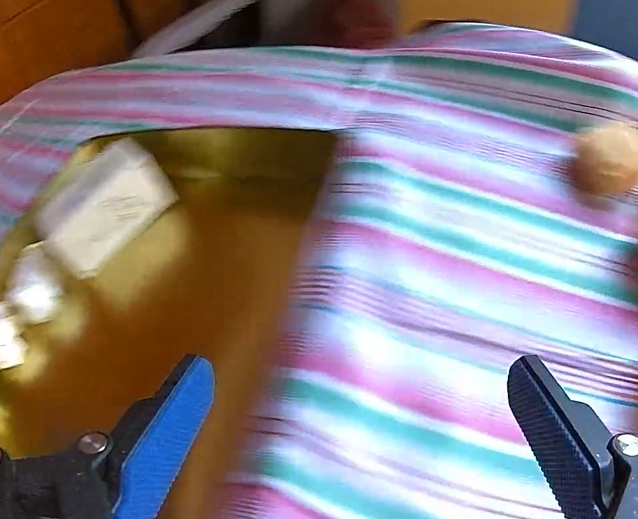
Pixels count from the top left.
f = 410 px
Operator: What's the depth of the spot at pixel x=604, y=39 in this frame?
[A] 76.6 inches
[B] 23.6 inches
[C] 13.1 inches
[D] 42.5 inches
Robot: B
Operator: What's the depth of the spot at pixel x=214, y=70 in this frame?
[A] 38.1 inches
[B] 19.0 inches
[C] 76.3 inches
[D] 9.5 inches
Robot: B
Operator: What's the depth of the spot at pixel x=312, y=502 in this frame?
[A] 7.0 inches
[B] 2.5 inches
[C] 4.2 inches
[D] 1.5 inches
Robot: A
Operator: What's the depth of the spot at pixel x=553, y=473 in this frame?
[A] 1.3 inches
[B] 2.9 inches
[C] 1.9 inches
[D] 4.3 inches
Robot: B
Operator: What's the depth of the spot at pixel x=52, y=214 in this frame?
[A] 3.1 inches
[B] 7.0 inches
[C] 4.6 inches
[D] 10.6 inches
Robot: D
